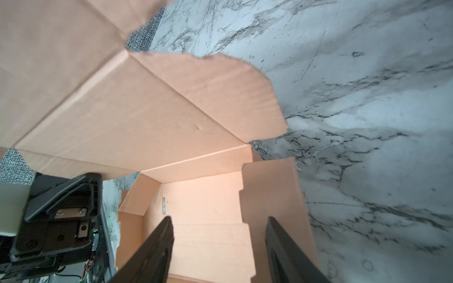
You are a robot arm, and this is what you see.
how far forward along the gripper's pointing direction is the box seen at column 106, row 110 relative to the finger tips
0.008 m
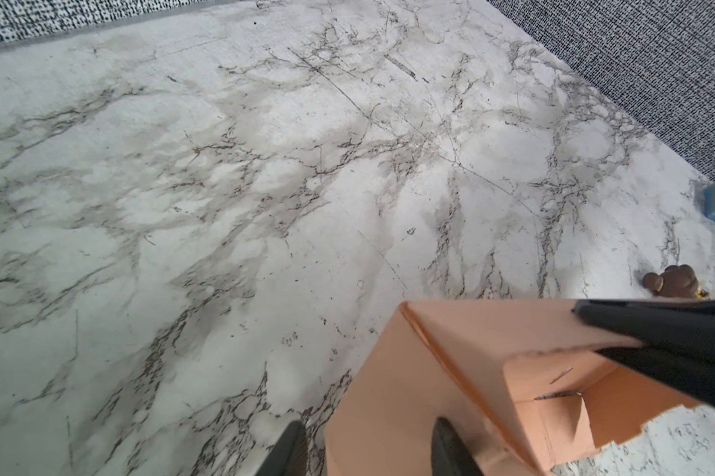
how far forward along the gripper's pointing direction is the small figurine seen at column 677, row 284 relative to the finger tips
0.186 m
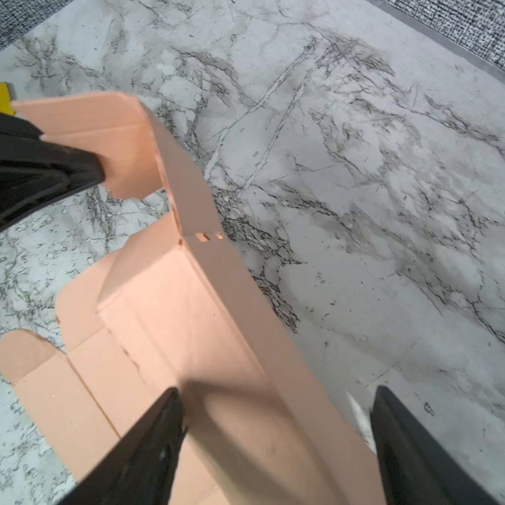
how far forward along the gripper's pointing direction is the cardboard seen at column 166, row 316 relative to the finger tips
0.012 m
